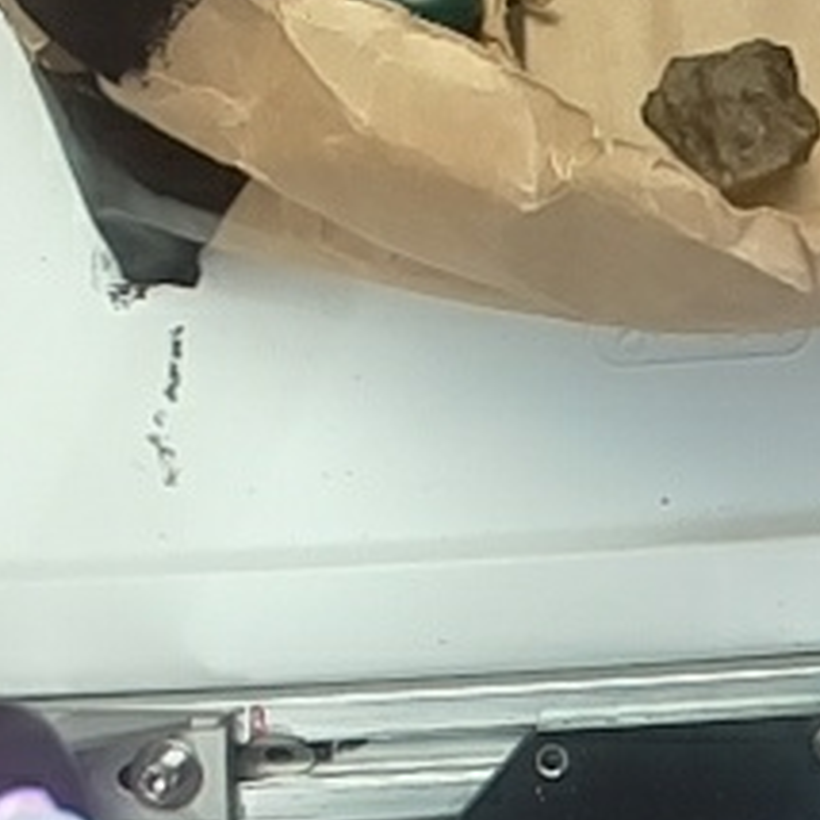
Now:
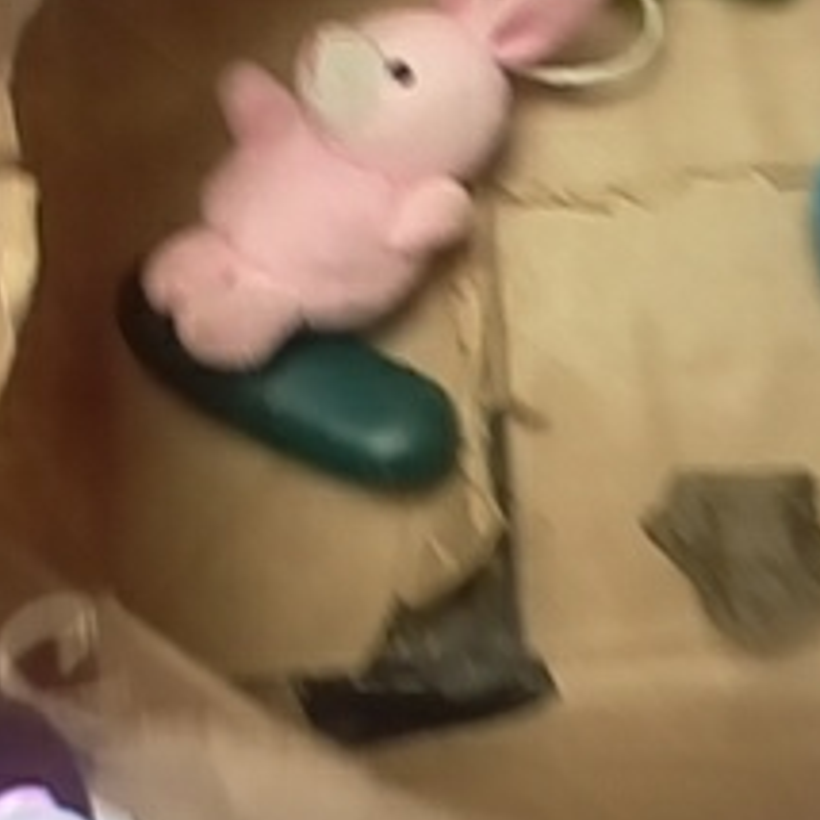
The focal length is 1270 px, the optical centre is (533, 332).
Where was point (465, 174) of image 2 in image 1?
out of view
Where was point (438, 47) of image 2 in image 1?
out of view
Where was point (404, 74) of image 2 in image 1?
out of view
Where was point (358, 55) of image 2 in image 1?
out of view
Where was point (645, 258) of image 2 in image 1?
out of view
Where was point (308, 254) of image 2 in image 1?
out of view
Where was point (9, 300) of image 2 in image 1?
out of view
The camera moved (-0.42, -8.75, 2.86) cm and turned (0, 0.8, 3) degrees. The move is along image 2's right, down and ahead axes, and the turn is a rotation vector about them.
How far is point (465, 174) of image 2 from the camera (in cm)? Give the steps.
Same point in image 1: out of view, so can't triangulate
Depth by eye ≈ 23.6 cm
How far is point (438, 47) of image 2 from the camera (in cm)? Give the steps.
Same point in image 1: out of view, so can't triangulate
Depth by eye ≈ 23.2 cm
